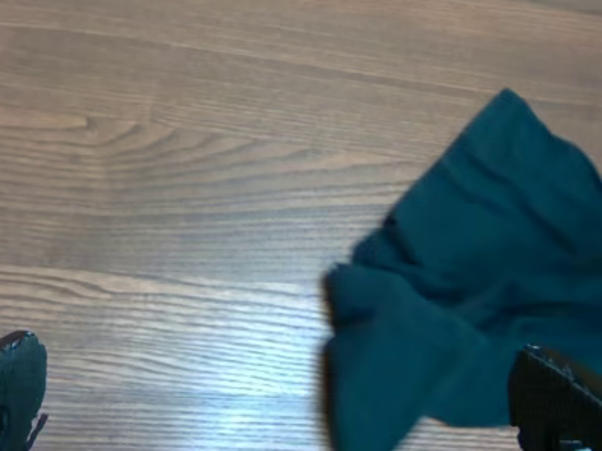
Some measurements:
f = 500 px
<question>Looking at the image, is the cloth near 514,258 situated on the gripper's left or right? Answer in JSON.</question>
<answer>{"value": "right"}</answer>
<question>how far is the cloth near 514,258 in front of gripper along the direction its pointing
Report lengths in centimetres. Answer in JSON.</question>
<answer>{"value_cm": 26.3}</answer>
